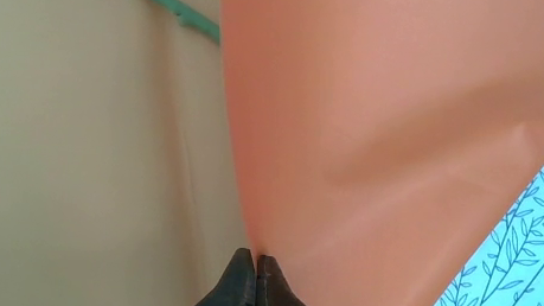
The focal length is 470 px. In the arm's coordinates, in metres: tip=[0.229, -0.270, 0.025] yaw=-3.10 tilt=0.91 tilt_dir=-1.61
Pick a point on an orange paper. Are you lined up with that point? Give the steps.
Orange paper: at (414, 59)
Where the gripper would land, going straight down: (253, 259)
Gap right in the image ~ 0.056 m
Gap up in the image ~ 0.070 m
Image right, in the arm's axes = (cos(yaw), sin(yaw)) = (cos(-3.10), sin(-3.10)) = (-0.999, -0.042)
Image up, in the arm's axes = (-sin(yaw), cos(yaw)) = (0.042, -0.999)
Move = gap right * image right + gap up * image up = 0.056 * (-0.999, -0.042) + 0.070 * (0.042, -0.999) = (-0.053, -0.072) m
Goal = tip + move = (0.229, -0.270) + (-0.053, -0.072) = (0.176, -0.342) m
Length of the move = sqrt((-0.053)**2 + (-0.072)**2) = 0.089 m
Lined up (within 0.02 m)? 0.089 >= 0.02, so no
